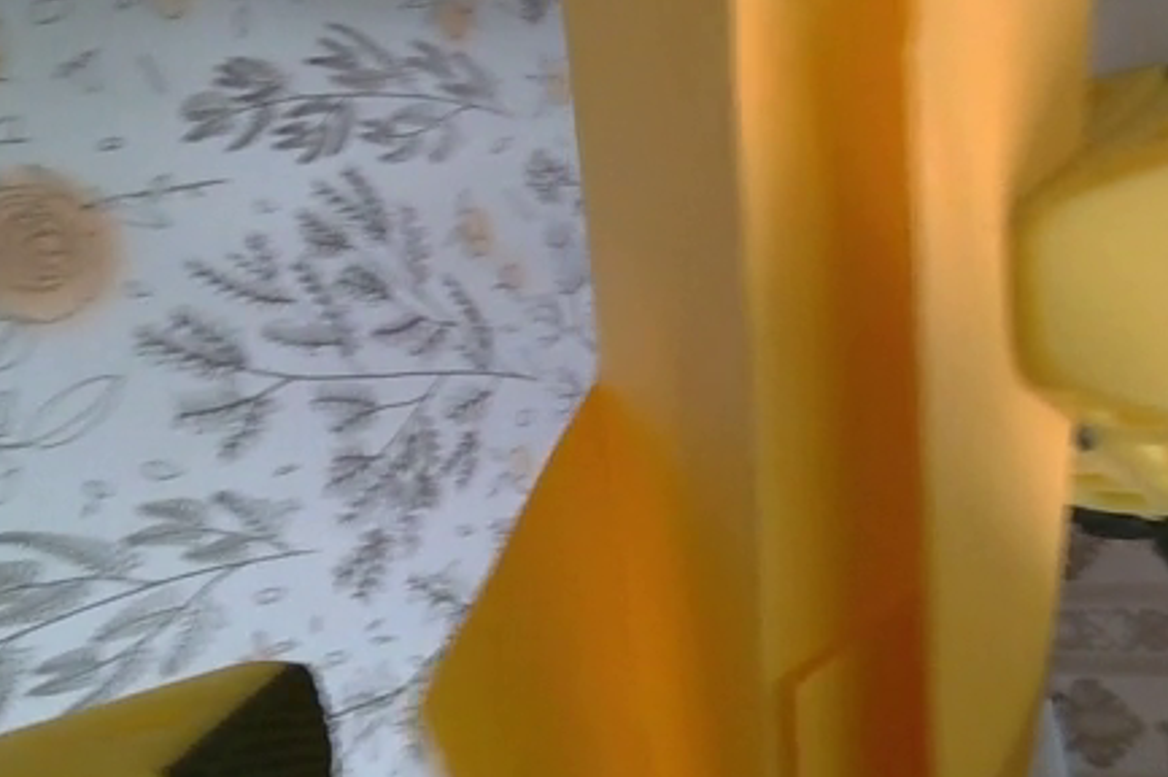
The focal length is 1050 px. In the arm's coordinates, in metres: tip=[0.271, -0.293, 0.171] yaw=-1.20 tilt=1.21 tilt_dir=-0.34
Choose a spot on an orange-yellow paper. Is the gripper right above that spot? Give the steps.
Orange-yellow paper: at (856, 438)
Going straight down, the gripper lands at: (749, 702)
Error right in the image ≈ -0.012 m, ignoring height (the point only appears right of the landing spot because of the viewpoint)
Error up in the image ≈ 0.020 m
Image right, in the arm's axes = (cos(yaw), sin(yaw)) = (cos(-1.20), sin(-1.20)) = (0.362, -0.932)
Image up, in the arm's axes = (-sin(yaw), cos(yaw)) = (0.932, 0.362)
Move = error right × image right + error up × image up = -0.012 × (0.362, -0.932) + 0.020 × (0.932, 0.362) = (0.014, 0.018) m
Goal = tip + move = (0.271, -0.293) + (0.014, 0.018) = (0.285, -0.275) m
Distance to move = √(0.014² + 0.018²) = 0.023 m
Lined up (within 0.02 m)? 0.023 ≥ 0.02, so no
